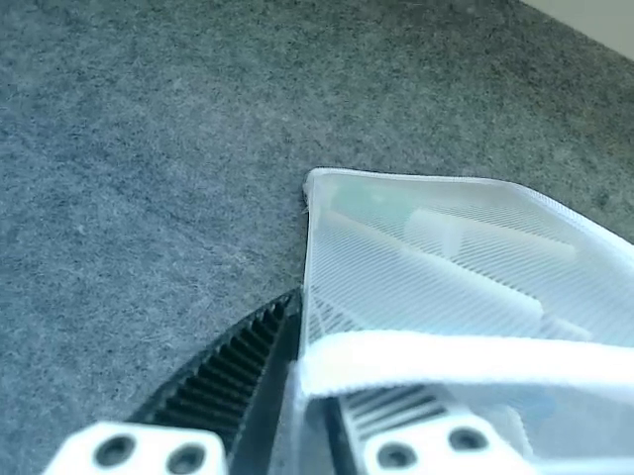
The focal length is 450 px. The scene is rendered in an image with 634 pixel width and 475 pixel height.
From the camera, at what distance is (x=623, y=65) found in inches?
15.11

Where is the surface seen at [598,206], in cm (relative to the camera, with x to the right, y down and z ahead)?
(20.5, -2.0, 32.8)

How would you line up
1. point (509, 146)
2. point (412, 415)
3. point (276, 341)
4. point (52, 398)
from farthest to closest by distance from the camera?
1. point (509, 146)
2. point (52, 398)
3. point (276, 341)
4. point (412, 415)

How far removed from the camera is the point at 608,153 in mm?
347

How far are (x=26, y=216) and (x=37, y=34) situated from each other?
0.418ft

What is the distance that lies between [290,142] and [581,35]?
0.908ft

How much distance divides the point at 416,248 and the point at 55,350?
20.1 cm

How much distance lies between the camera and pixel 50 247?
0.809 feet

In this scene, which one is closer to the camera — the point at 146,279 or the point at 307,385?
the point at 307,385

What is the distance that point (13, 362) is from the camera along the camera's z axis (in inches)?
8.85

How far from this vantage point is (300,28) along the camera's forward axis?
0.333 metres

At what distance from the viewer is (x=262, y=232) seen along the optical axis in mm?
274

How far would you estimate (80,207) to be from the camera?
258mm

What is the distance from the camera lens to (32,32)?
28.9 centimetres

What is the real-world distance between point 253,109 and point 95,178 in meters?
0.108

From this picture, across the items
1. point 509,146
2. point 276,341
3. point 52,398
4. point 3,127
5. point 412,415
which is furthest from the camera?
point 509,146

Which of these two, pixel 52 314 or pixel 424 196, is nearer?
pixel 52 314

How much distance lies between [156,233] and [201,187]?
0.039 metres

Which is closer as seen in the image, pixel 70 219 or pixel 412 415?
pixel 412 415

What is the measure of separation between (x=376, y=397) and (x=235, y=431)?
0.028m

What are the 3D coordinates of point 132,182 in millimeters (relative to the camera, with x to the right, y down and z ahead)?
(-111, -31, 268)

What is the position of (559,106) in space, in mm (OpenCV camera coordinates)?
(190, -101, 354)

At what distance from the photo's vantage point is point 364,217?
270 millimetres
